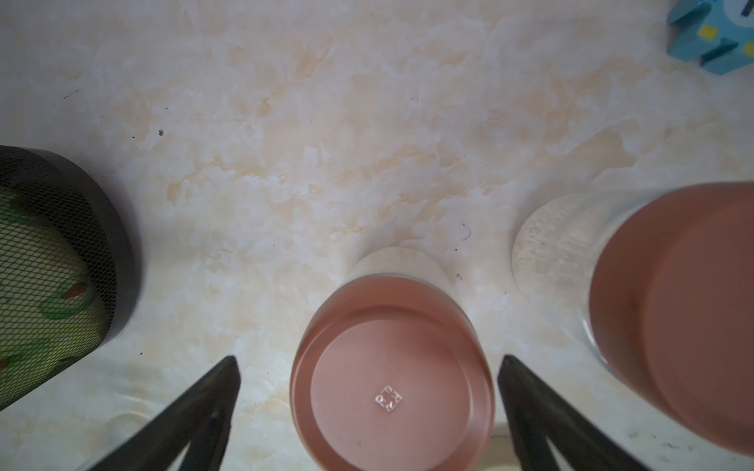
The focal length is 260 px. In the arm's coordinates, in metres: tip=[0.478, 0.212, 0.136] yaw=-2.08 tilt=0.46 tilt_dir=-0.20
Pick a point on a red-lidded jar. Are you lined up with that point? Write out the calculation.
Red-lidded jar: at (391, 374)
Spot straight below the gripper: (371, 369)
Offset right in the image ≈ 0.007 m
Offset up in the image ≈ -0.002 m
Image right, in the arm's axes = (cos(yaw), sin(yaw)) = (cos(-2.08), sin(-2.08)) = (-0.487, -0.873)
Image up, in the arm's axes = (-sin(yaw), cos(yaw)) = (0.873, -0.487)
Move = offset right × image right + offset up × image up = 0.007 × (-0.487, -0.873) + (-0.002) × (0.873, -0.487) = (-0.005, -0.005) m
New position = tip + move = (0.478, 0.212) + (-0.005, -0.005) = (0.473, 0.207) m
Distance to move = √((-0.005)² + (-0.005)²) = 0.007 m
Lined up (within 0.02 m)? 0.007 < 0.02, so yes
